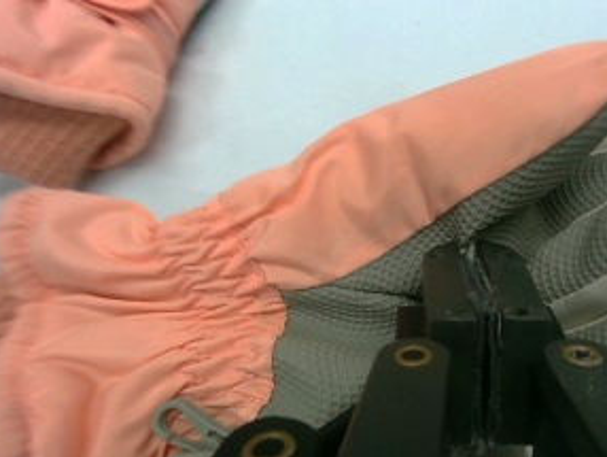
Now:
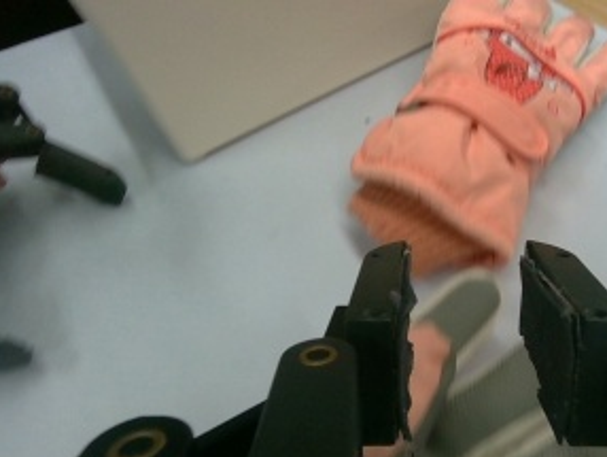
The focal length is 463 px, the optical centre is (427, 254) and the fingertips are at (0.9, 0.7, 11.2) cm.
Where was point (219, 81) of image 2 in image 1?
out of view
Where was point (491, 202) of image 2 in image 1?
[87, 67]
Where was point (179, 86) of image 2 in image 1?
out of view
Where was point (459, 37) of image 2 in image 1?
out of view
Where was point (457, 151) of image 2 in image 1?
[12, 21]
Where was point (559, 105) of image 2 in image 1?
out of view
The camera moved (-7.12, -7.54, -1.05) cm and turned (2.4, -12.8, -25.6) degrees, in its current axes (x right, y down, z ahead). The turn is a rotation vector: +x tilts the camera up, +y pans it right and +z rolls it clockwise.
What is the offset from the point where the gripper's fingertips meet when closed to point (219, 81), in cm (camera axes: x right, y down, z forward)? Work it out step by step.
In image 1: out of view, so can't triangulate
Depth ≈ 24.4 cm
Right of the camera ≈ -11.1 cm
Down from the camera ≈ -9.2 cm
Offset = (right, down, depth) − fingertips = (-11.1, -9.2, 24.4) − (0.9, 0.7, 11.2) = (-12.0, -9.9, 13.2) cm
Between the fingers? no
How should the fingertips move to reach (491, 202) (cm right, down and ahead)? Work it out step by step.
In image 1: (87, 67)
Lens distortion: small
With the camera's turn undone = (87, 67) rotated by (-2.4, 12.8, 25.6) degrees = (319, 15)
Parallax in y = 15 − 202 = -187 px
Pixels from centre = 15 − 254 = -239 px
Depth = (focal length × move down − pixels from centre × move ahead) / parallax = (463 × (-7.54) − (-239) × (-1.05)) / (-187) = (-3491.02 − 250.95) / (-187) = -3741.97 / (-187) = 20.0 cm
Right of the camera = (x − centre x) × depth / focal length = (491 − 427) × 20.0 / 463 = 2.8 cm
Down from the camera = (y − centre y) × depth / focal length = (202 − 254) × 20.0 / 463 = -2.2 cm
Offset = (right, down, depth) − fingertips = (2.8, -2.2, 20.0) − (0.9, 0.7, 11.2) = (1.9, -2.9, 8.8) cm
Between the fingers? no
